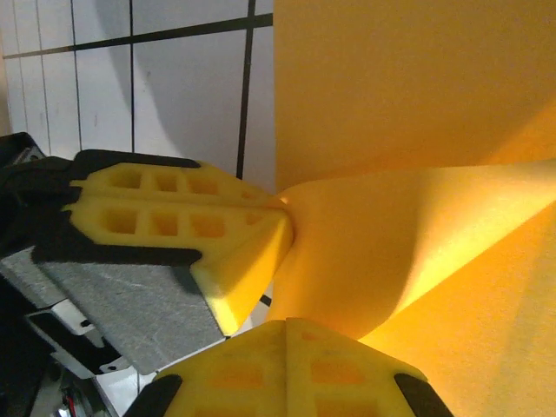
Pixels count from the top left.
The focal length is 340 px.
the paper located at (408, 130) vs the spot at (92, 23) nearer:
paper located at (408, 130)
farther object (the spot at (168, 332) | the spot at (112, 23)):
spot at (112, 23)
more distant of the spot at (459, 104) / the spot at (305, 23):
spot at (305, 23)
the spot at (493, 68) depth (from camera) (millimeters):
71
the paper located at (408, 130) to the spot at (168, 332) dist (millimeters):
85
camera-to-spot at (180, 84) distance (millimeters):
157
